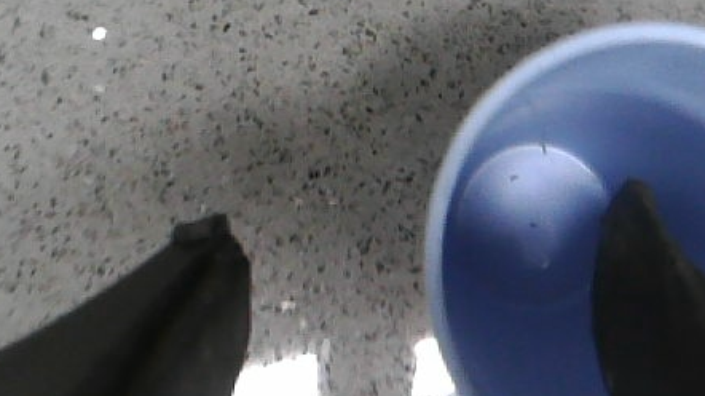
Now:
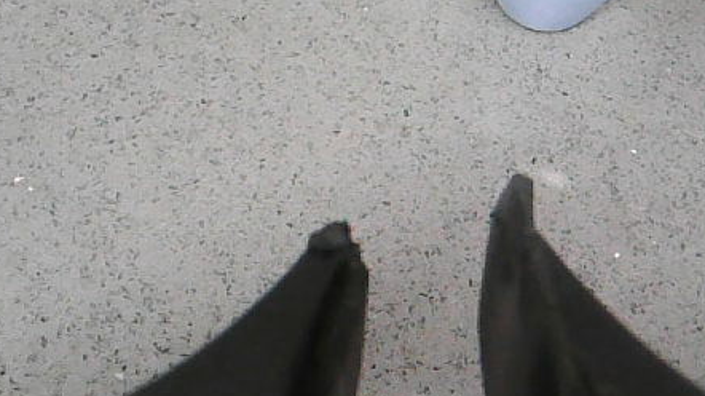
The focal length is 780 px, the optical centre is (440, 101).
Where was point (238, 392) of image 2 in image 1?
on the gripper
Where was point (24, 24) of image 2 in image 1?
[312, 43]
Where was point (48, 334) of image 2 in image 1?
out of view
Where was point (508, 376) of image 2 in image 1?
on the gripper
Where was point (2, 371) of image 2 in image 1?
out of view
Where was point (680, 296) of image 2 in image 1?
out of view
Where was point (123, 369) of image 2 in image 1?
out of view
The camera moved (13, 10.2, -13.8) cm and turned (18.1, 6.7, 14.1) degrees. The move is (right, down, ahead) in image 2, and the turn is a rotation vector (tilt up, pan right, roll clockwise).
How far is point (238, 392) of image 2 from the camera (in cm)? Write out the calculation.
Match in image 1: it moves with the camera, so can't triangulate
Depth ~ 7.2 cm
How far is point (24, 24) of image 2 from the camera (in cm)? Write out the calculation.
Match in image 1: (312, 43)
Lens distortion: small
Corrected for the turn = (312, 43) rotated by (-18.1, -6.7, -14.1) degrees = (231, 340)
Disparity in y = 340 - 24 = 316 px
Pixels from centre = 340 - 101 = 239 px
Depth = (focal length * move down - pixels from centre * move ahead) / disparity = (780 * 10.2 - 239 * (-13.8)) / 316 = (7956 - (-3298.2)) / 316 = 11254.2 / 316 = 35.6 cm
